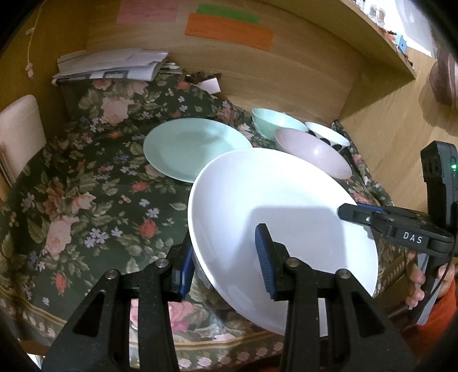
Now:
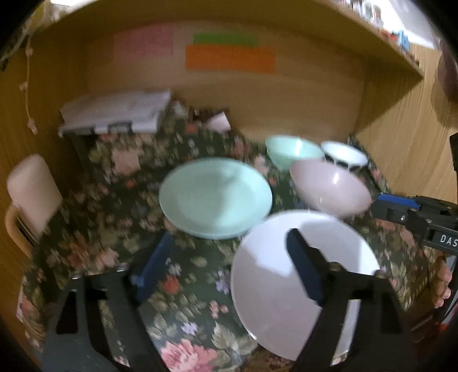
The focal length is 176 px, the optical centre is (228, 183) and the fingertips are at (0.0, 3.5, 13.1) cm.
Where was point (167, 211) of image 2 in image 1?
[150, 158]
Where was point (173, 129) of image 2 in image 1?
[165, 82]
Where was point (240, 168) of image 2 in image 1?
[226, 129]
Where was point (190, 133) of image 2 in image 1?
[182, 88]
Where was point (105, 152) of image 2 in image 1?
[95, 100]
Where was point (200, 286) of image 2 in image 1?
[177, 229]
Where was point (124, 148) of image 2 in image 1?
[115, 97]
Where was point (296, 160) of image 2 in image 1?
[280, 127]
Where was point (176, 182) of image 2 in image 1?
[161, 134]
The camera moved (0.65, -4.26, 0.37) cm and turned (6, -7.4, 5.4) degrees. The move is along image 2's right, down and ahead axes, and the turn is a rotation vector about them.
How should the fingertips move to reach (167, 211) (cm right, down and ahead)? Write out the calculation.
In image 1: (150, 158)
Lens distortion: too large to triangulate
Depth: about 24.0 cm
Right of the camera: about -8.8 cm
Down from the camera: about 4.1 cm
From the fingertips = (right, down, depth) - fingertips = (-8.8, 4.1, 24.0) - (0.0, 3.5, 13.1) = (-8.8, 0.6, 10.9) cm
Between the fingers? no
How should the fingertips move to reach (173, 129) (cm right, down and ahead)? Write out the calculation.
In image 1: (165, 82)
Lens distortion: too large to triangulate
Depth: about 27.2 cm
Right of the camera: about -9.3 cm
Down from the camera: about -9.1 cm
From the fingertips = (right, down, depth) - fingertips = (-9.3, -9.1, 27.2) - (0.0, 3.5, 13.1) = (-9.3, -12.6, 14.1) cm
Between the fingers? no
